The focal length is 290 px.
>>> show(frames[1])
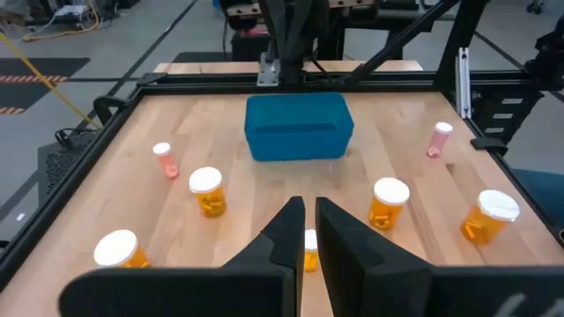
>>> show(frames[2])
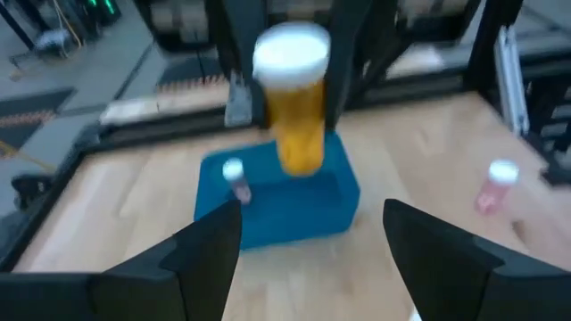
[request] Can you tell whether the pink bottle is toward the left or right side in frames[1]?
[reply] left
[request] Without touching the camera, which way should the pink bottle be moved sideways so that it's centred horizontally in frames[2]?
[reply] left
